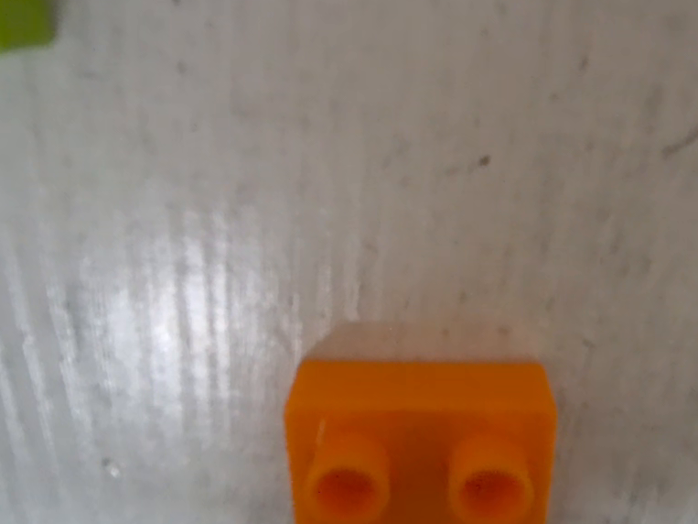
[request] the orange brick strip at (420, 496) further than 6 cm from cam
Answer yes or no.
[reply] Yes.
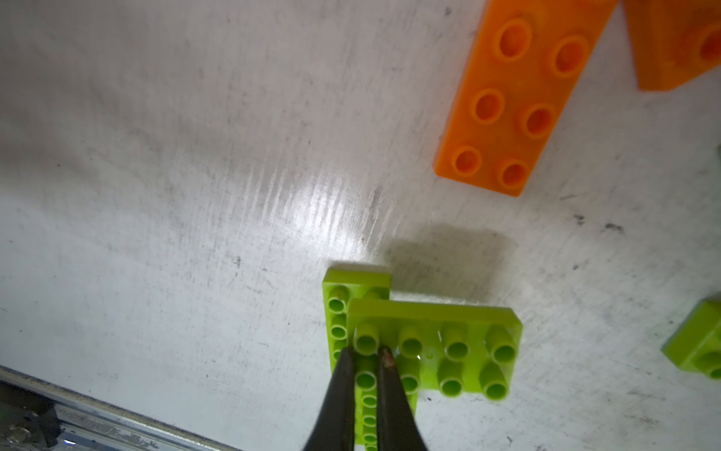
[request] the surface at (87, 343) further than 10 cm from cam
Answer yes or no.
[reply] Yes.
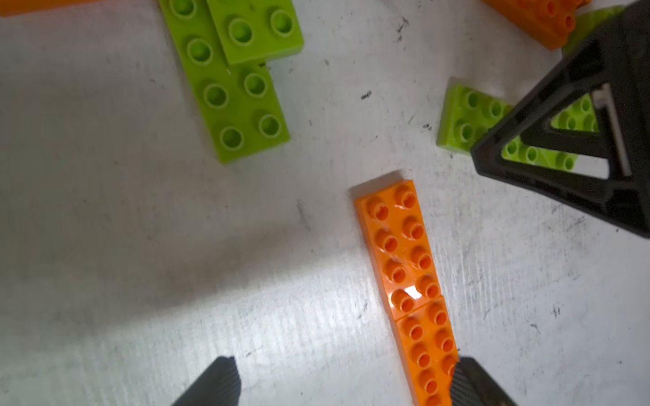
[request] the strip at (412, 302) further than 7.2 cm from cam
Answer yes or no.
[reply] Yes.
